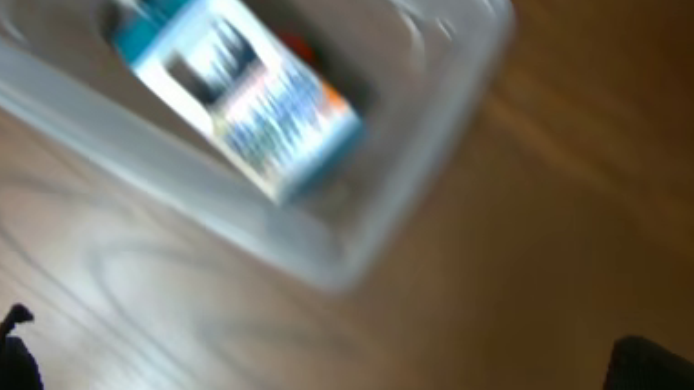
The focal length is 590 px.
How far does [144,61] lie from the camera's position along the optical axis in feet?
1.168

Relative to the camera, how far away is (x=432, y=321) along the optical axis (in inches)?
16.82

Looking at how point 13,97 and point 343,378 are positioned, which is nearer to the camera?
point 13,97

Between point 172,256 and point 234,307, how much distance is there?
57mm

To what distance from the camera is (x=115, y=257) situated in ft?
1.366

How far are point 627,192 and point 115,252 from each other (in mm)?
361

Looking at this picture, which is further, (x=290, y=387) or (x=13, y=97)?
(x=290, y=387)

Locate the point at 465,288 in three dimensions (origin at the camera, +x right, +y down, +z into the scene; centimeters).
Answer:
(8.3, 6.6, 42.5)

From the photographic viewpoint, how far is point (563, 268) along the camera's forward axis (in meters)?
0.424

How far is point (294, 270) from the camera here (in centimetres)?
42.0

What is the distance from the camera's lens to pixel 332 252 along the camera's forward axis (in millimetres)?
417

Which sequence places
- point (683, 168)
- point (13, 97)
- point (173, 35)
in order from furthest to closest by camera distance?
point (683, 168), point (13, 97), point (173, 35)

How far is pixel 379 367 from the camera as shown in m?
0.431

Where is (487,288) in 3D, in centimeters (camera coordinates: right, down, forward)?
(9.8, 6.6, 42.5)

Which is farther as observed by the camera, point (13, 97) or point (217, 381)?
point (217, 381)

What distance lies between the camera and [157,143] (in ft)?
1.331

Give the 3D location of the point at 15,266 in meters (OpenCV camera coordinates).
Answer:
(-0.239, 0.052, 0.415)

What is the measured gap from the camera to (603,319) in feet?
1.409

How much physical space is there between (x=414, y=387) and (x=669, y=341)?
0.183 metres

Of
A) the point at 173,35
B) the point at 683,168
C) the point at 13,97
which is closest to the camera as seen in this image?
the point at 173,35

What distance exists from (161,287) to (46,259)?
85mm

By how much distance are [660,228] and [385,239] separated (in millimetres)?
191

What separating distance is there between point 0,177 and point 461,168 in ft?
1.067
